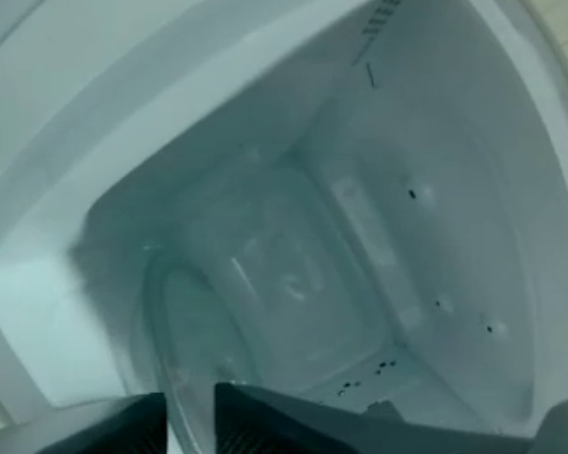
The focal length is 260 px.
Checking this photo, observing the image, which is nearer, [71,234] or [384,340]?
[71,234]

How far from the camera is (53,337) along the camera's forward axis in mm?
62

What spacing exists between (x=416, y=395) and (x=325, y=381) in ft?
0.384

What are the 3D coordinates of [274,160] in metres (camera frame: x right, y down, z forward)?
(-0.009, -0.076, 0.307)

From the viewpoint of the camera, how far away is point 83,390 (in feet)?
0.212

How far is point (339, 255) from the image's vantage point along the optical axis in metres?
0.333

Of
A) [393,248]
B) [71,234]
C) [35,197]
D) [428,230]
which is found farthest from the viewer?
[393,248]

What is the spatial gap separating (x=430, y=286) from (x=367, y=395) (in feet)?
0.488

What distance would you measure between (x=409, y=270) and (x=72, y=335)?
308 millimetres

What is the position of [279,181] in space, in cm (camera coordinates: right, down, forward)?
(-0.4, -5.3, 31.9)

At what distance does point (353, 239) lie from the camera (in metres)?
0.327

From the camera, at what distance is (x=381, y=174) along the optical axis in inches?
9.01

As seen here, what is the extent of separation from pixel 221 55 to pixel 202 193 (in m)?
0.214

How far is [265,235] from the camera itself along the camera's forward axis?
0.320 m

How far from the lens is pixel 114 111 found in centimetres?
5.6

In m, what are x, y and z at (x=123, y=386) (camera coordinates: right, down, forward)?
(-0.062, 0.066, 0.082)

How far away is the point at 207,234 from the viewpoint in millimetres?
305

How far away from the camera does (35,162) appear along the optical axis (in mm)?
46

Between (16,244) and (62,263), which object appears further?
(62,263)

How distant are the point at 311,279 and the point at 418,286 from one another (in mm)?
120

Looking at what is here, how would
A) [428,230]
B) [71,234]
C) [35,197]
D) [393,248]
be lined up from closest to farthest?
[35,197] < [71,234] < [428,230] < [393,248]

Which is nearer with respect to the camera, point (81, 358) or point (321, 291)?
point (81, 358)

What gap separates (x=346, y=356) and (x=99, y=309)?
1.066ft
